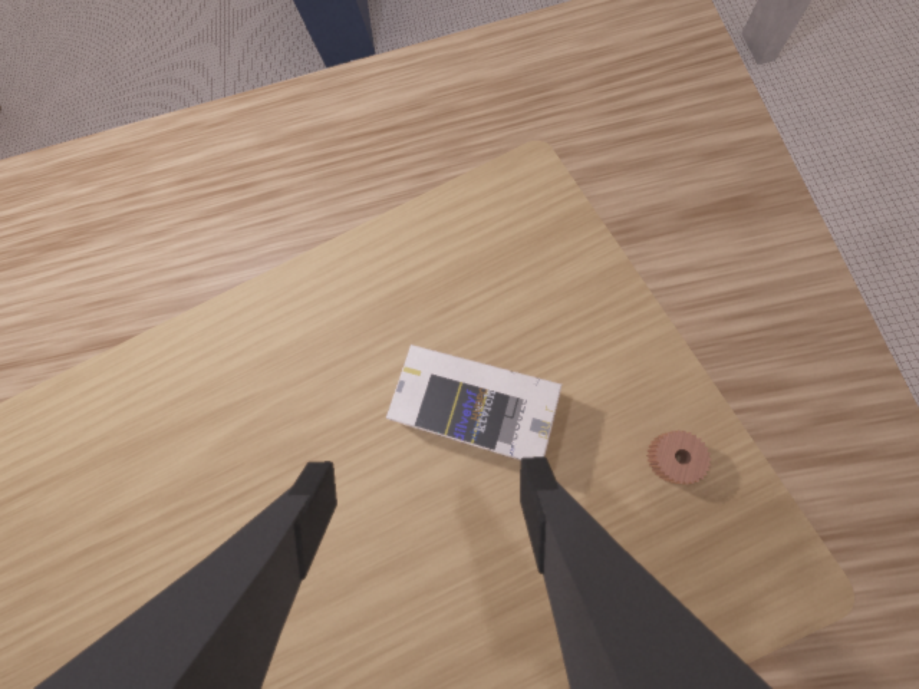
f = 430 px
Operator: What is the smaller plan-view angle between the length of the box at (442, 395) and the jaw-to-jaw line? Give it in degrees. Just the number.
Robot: 18
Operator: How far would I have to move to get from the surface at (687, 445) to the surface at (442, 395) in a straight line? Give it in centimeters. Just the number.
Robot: 13.9
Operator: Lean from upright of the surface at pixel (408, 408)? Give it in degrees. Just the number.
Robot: 90
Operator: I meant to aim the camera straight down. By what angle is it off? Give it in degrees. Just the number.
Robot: 19
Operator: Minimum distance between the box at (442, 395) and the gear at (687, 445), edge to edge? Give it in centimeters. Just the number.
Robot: 5.8
